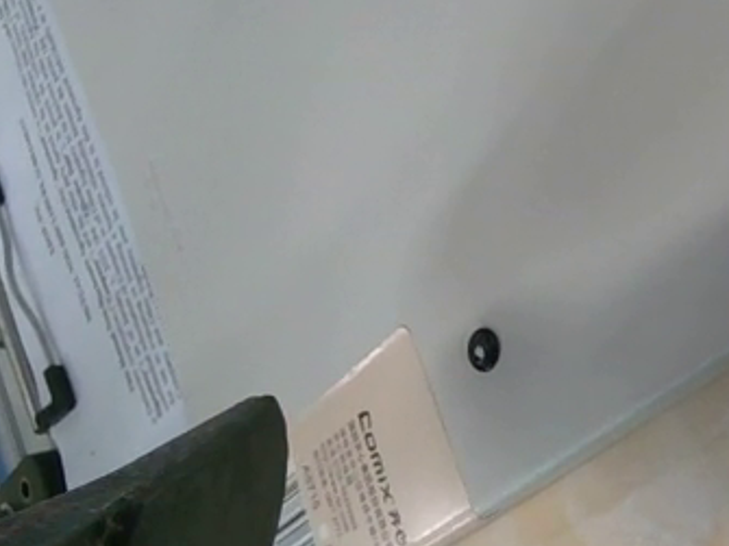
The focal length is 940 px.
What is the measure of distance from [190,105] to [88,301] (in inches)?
3.28

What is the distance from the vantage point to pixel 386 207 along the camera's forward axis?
0.209 meters

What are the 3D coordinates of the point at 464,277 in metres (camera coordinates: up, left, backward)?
(-0.001, -0.021, -0.195)

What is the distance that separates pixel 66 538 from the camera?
0.092 meters

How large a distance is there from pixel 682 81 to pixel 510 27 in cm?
3.9

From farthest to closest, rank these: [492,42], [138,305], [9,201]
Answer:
[9,201] → [138,305] → [492,42]

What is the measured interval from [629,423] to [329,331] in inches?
3.26

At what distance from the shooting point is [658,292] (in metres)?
0.161

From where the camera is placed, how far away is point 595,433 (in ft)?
0.573

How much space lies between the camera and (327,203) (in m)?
0.223

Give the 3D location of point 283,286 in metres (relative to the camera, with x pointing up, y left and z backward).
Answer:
(-0.003, 0.018, -0.239)

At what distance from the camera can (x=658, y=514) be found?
165 millimetres

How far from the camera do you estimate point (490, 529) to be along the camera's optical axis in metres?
0.199

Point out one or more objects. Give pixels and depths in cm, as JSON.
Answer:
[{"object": "folder", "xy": [521, 79], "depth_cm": 17.8}]

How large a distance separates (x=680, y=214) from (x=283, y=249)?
108mm

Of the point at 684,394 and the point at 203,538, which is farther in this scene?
the point at 684,394

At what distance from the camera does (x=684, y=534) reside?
161mm

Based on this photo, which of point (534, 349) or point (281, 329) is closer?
point (534, 349)
